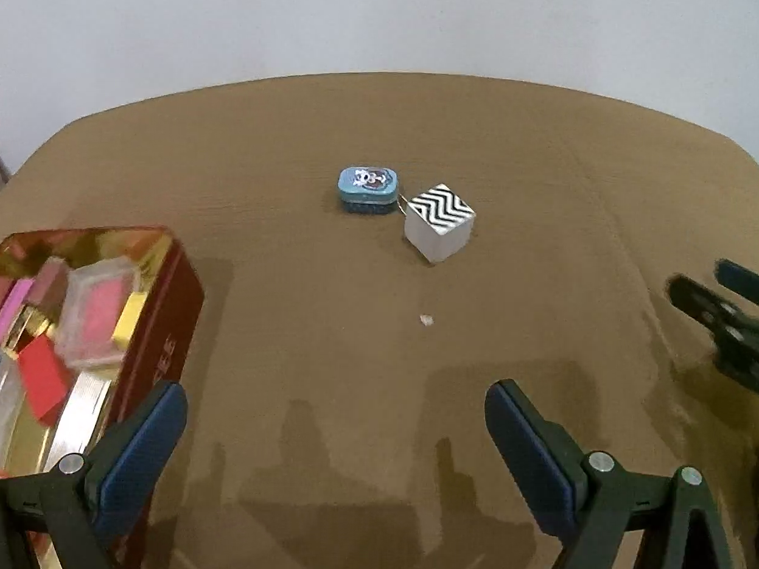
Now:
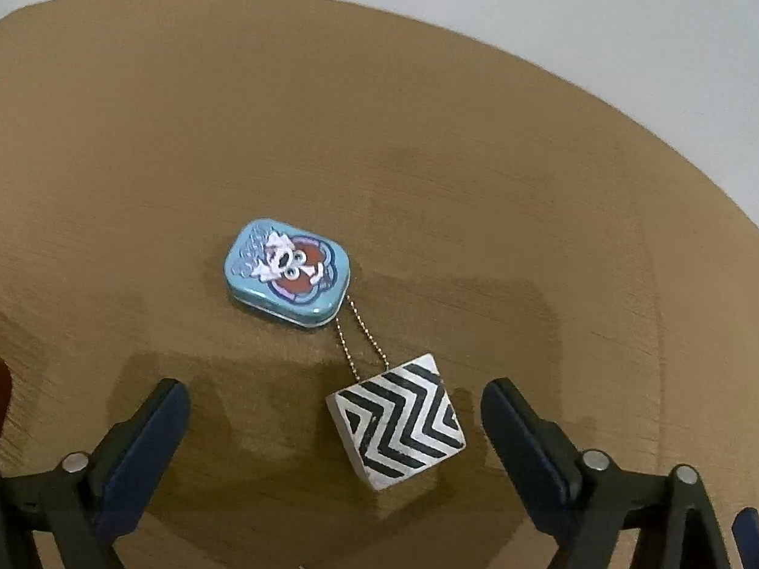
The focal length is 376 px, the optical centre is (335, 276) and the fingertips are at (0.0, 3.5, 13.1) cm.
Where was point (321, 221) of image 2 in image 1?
[376, 165]
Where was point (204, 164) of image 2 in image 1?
[299, 162]
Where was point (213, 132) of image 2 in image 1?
[296, 148]
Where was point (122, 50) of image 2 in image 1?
[206, 124]
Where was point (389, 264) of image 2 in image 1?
[415, 171]
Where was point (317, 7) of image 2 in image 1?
[324, 79]
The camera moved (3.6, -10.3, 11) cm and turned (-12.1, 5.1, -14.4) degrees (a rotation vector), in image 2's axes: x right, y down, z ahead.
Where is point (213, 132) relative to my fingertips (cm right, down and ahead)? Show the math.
Same point in image 1: (296, 148)
Lens distortion: too large to triangulate
Estimated depth ≈ 15.9 cm
Right of the camera ≈ -5.7 cm
Down from the camera ≈ -6.7 cm
Offset = (right, down, depth) - fingertips = (-5.7, -6.7, 15.9) - (0.0, 3.5, 13.1) = (-5.7, -10.2, 2.8) cm
Between the fingers? no
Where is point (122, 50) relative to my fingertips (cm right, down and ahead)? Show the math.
Same point in image 1: (206, 124)
Lens distortion: too large to triangulate
Estimated depth ≈ 19.2 cm
Right of the camera ≈ -14.7 cm
Down from the camera ≈ -15.6 cm
Offset = (right, down, depth) - fingertips = (-14.7, -15.6, 19.2) - (0.0, 3.5, 13.1) = (-14.7, -19.1, 6.1) cm
Between the fingers? no
